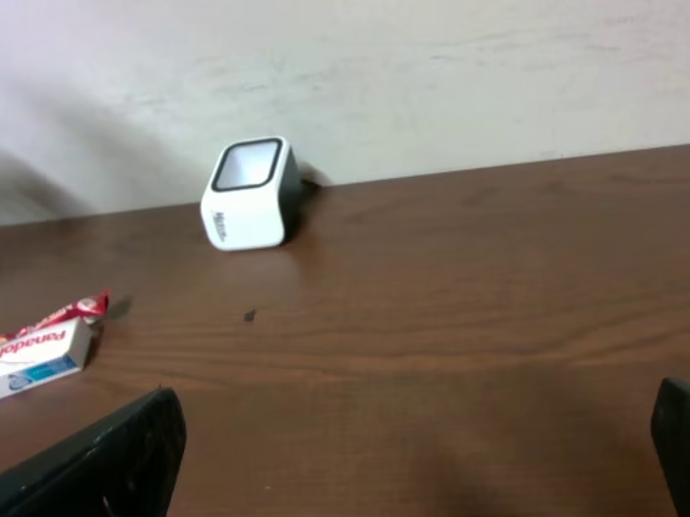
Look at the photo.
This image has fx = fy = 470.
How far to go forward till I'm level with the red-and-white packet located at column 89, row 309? Roughly 290 mm ahead of the tips.
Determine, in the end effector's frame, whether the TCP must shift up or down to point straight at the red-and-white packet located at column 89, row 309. Go down.
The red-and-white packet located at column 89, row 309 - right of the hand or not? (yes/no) no
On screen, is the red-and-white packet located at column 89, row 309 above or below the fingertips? The red-and-white packet located at column 89, row 309 appears above the fingertips in the shot.
